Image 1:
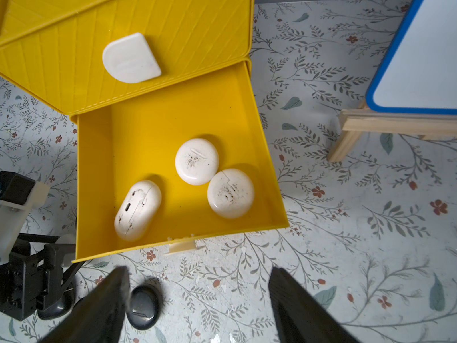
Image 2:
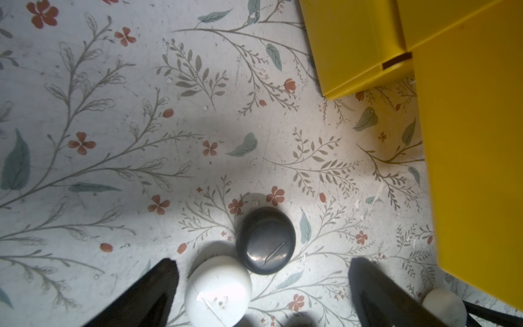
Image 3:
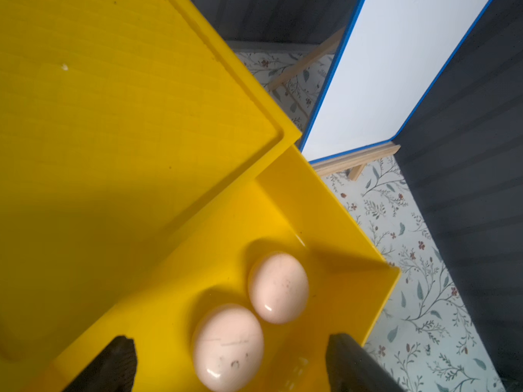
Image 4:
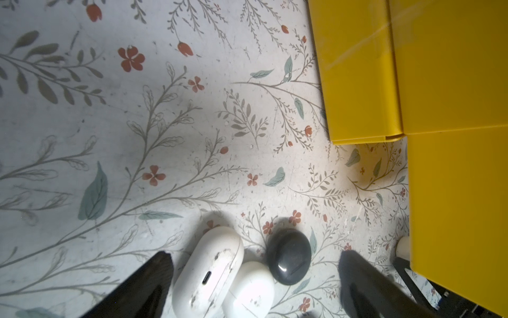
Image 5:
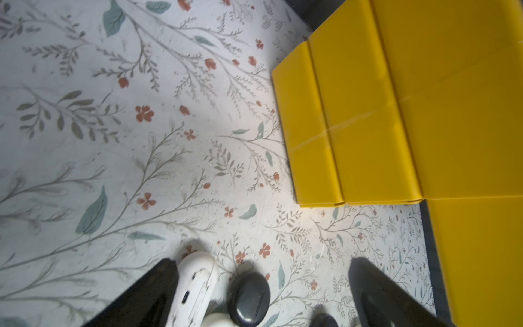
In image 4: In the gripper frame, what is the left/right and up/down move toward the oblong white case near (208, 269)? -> left: 0.033m, down: 0.038m
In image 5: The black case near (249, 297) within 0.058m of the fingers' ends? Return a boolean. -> false
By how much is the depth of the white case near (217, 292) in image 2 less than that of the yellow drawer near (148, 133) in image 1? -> 0.125m
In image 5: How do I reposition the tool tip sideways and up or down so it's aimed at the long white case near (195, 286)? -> left: 0.056m, down: 0.070m
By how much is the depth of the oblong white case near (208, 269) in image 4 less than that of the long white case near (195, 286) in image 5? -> 0.027m
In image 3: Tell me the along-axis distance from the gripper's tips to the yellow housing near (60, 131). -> 0.053m
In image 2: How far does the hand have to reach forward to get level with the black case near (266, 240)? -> 0.037m
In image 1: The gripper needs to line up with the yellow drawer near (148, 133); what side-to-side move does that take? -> left: 0.071m
